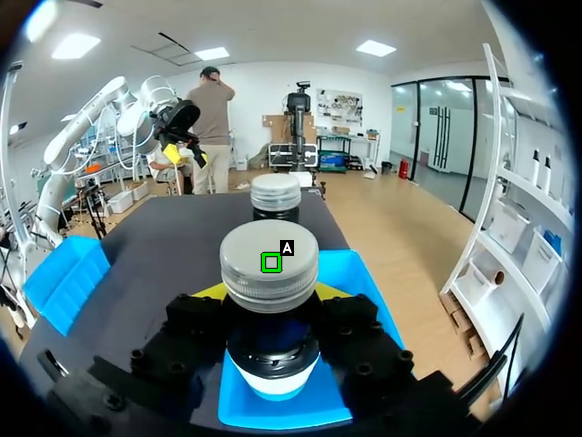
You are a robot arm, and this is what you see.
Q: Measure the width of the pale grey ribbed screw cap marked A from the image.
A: Approximately 4.0 centimetres.
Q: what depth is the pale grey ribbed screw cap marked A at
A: The camera is 7.3 centimetres from the pale grey ribbed screw cap marked A.
